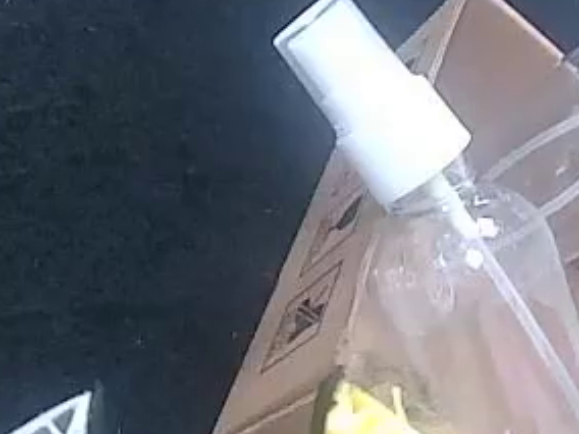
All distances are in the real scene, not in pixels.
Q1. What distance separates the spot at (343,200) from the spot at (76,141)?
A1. 6.9 centimetres

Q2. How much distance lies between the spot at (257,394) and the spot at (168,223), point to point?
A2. 5.6 centimetres

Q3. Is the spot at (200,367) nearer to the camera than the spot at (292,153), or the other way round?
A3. the spot at (200,367)

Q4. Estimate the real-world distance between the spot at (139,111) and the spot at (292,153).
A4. 5.0 centimetres

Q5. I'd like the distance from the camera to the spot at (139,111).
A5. 24.9 centimetres

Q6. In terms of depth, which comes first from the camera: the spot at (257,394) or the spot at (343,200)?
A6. the spot at (257,394)

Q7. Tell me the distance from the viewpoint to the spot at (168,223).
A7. 23.5 centimetres

